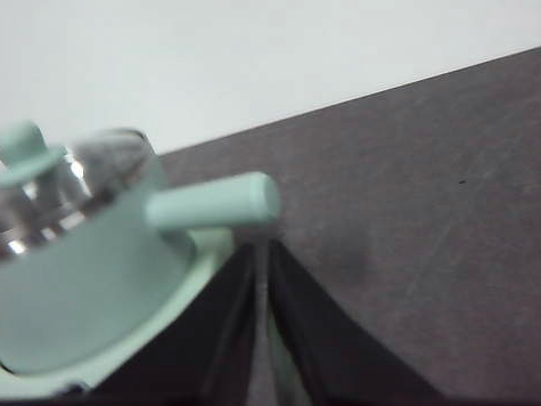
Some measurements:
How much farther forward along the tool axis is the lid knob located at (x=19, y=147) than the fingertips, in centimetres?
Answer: 20.7
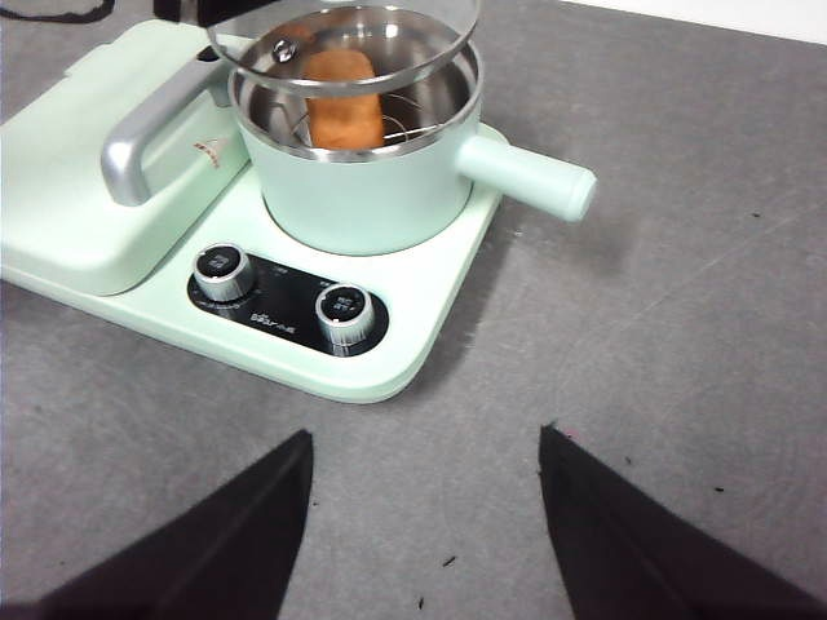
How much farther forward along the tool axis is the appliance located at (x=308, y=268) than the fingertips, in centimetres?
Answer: 26.5
